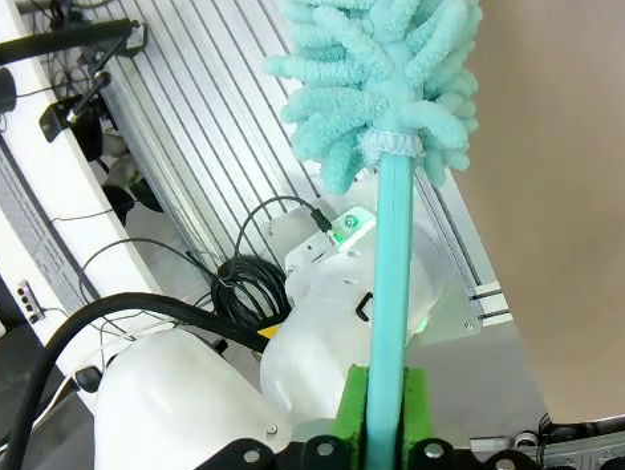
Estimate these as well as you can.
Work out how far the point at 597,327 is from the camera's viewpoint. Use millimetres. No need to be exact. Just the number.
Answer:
363
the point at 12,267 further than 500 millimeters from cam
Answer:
yes
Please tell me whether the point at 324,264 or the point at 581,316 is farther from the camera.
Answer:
point at 324,264
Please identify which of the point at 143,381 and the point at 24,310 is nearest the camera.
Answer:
point at 143,381
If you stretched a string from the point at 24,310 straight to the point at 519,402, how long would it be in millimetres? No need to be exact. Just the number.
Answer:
1582
